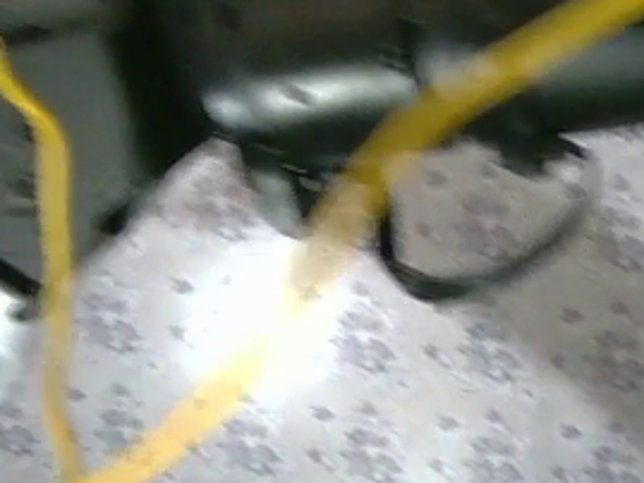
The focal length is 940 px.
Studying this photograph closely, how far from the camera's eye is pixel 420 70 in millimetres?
193

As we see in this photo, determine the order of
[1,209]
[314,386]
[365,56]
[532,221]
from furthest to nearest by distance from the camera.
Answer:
[314,386] > [532,221] > [1,209] > [365,56]

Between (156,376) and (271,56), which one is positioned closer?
(271,56)

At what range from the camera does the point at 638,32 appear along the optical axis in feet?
0.57

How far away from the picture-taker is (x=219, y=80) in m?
0.21

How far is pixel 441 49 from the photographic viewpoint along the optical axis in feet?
0.62

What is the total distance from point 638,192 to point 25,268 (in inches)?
17.44

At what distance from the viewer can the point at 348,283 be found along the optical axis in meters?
0.63

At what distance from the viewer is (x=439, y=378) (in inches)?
25.17

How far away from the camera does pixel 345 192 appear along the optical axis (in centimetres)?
22.3

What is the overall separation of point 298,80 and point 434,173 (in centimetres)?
40.3

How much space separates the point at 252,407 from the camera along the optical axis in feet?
2.19

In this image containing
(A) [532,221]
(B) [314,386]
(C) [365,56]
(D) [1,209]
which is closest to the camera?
(C) [365,56]

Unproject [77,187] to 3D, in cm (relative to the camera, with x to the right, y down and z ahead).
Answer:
(-5.2, -1.2, 21.4)

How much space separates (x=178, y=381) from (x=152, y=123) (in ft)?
1.58

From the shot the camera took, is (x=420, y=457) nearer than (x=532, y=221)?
No

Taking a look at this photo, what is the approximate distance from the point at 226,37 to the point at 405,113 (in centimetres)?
4.2

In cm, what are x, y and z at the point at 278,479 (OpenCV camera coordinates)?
(-2.9, 17.1, 68.2)

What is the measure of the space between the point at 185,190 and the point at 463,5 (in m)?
0.46

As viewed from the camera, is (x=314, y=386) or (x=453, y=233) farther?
(x=314, y=386)

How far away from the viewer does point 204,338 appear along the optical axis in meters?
0.66

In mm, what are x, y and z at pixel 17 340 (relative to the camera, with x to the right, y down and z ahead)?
(-74, 25, 244)
